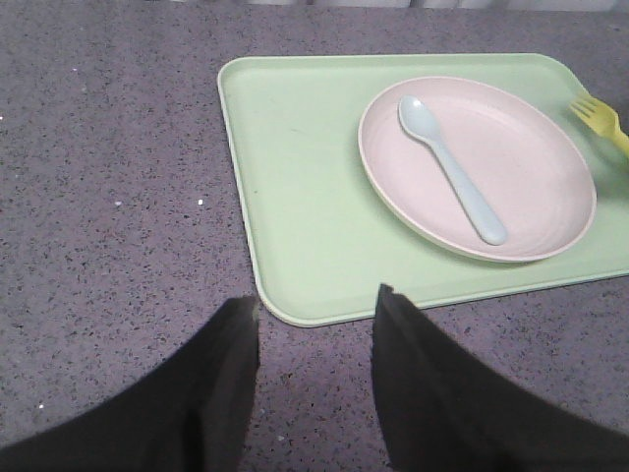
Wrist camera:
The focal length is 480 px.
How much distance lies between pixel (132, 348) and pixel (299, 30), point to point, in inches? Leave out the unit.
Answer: 14.3
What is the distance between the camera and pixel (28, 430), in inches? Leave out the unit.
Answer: 10.1
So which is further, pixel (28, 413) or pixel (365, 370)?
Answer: pixel (365, 370)
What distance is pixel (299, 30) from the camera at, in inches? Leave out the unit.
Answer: 20.1
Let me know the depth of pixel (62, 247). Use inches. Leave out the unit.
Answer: 12.7
